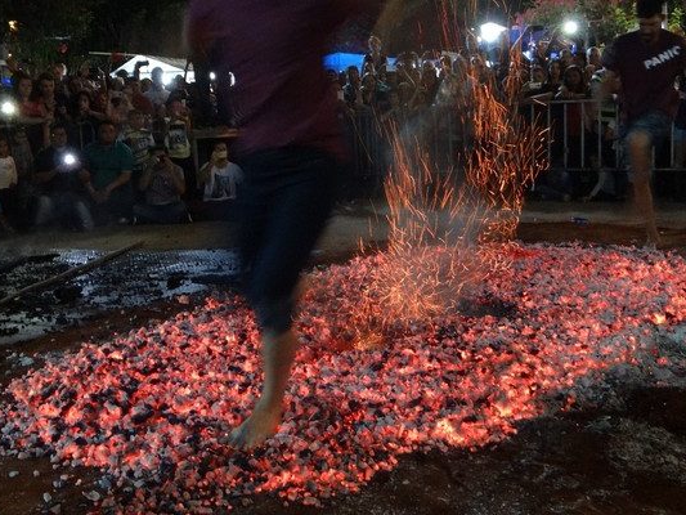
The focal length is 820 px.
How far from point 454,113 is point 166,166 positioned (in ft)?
14.5

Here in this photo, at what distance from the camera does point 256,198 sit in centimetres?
356

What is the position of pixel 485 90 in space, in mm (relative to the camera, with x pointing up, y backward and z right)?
(2579, -12634, 2211)

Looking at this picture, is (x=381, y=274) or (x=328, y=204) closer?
(x=328, y=204)

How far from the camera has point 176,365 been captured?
4.77m

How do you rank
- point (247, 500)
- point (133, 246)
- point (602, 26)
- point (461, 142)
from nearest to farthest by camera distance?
point (247, 500) → point (133, 246) → point (461, 142) → point (602, 26)

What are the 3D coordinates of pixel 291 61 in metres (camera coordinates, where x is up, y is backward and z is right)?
(0.81, -3.39, -0.21)

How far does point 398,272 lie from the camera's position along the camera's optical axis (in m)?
6.54

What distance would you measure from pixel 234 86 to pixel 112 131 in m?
8.70

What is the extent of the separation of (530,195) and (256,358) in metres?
8.44

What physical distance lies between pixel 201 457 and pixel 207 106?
37.2 feet

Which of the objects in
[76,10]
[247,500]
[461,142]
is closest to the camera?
[247,500]

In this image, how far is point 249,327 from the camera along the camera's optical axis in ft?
18.0

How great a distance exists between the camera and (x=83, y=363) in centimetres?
493

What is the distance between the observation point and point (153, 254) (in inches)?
357

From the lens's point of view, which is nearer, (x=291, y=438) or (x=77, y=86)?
(x=291, y=438)

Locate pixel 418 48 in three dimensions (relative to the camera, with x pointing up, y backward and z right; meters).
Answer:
(6.72, -26.29, 2.44)

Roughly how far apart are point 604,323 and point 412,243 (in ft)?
11.4

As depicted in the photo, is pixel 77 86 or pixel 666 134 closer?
pixel 666 134

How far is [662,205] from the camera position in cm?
1109

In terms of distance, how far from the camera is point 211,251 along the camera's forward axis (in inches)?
358

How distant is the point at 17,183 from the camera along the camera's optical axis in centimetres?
1132

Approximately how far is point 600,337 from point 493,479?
1.96 meters
